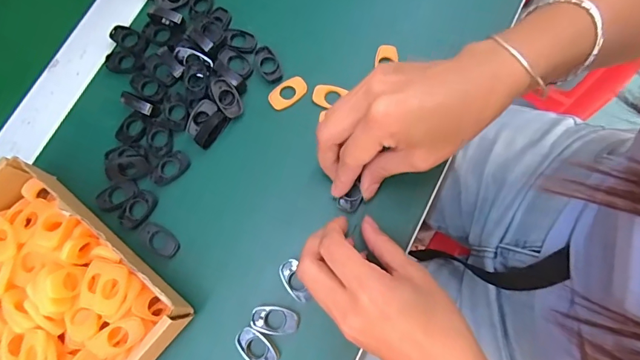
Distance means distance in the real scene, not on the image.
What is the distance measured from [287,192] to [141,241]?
117mm

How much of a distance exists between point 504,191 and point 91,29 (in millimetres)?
430

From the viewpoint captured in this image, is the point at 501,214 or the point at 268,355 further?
the point at 501,214

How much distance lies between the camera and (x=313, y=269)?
0.887 ft

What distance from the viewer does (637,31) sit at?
0.303 m

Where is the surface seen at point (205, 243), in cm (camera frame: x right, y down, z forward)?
(-8.9, 4.9, 32.7)

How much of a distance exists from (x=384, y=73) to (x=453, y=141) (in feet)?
0.203

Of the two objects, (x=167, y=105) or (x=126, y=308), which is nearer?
(x=126, y=308)

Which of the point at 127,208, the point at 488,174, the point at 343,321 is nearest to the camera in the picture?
the point at 343,321

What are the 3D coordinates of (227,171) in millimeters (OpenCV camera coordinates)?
(-75, -7, 338)

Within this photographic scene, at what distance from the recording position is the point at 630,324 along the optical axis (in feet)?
0.689

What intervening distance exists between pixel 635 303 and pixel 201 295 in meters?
0.269

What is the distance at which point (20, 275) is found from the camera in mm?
291

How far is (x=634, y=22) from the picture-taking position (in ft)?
0.979

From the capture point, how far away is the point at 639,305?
20.8 cm

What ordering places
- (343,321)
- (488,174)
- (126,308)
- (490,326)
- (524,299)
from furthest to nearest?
(488,174), (490,326), (524,299), (126,308), (343,321)

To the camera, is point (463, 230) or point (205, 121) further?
point (463, 230)

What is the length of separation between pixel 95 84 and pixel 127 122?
5.1 cm

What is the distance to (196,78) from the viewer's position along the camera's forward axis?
1.112 feet

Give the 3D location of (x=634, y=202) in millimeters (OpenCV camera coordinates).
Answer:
(162, 11, 217)

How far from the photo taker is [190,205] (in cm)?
32.9

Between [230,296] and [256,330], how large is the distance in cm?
3.8

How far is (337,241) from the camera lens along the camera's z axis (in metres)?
0.268
